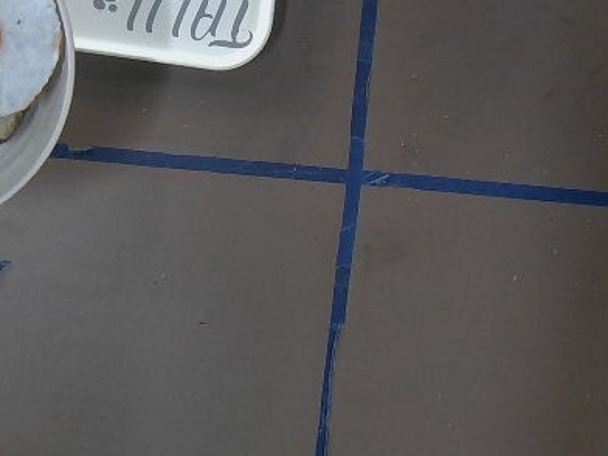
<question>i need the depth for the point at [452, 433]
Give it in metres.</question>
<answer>The depth is 0.510 m.</answer>
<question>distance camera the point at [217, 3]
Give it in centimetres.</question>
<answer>46.0 cm from the camera.</answer>
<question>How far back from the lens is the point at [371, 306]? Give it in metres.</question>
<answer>Close to 0.494 m.</answer>
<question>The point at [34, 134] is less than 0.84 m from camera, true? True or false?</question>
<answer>True</answer>
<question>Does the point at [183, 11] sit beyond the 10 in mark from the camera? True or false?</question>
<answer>True</answer>
